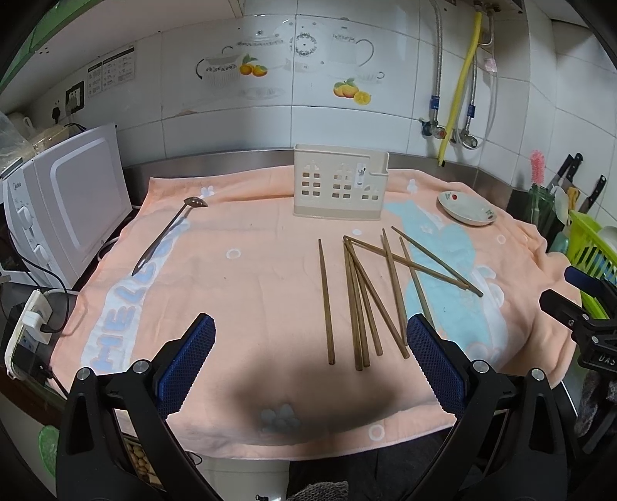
Pixel [375, 168] sits 48.7 centimetres from the camera.
Of pixel [495, 191] and the holder near [339, 181], the one farther from the camera is pixel [495, 191].
Pixel [248, 148] is more remote from the camera than pixel [193, 366] by 46.1 centimetres.
Seen from the camera, pixel [467, 301] lies at a depth of 31.2 centimetres.
